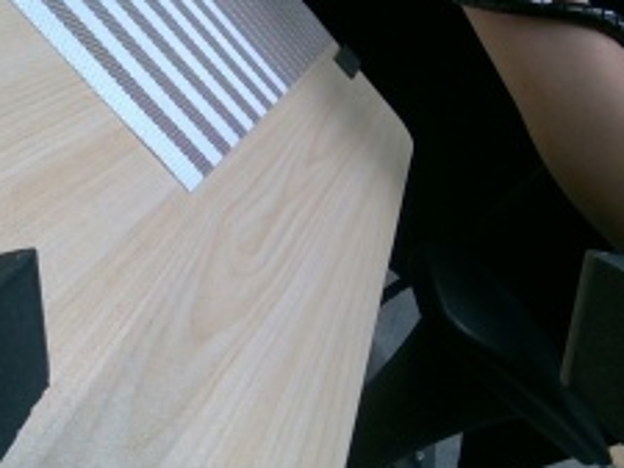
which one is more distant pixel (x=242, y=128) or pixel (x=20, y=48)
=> Pixel (x=242, y=128)
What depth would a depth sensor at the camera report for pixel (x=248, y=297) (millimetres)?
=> 211 millimetres
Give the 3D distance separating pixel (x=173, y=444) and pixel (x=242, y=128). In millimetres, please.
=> 162 millimetres
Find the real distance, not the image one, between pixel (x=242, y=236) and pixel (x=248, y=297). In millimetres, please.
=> 29 millimetres
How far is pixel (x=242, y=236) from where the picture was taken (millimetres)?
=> 230 millimetres
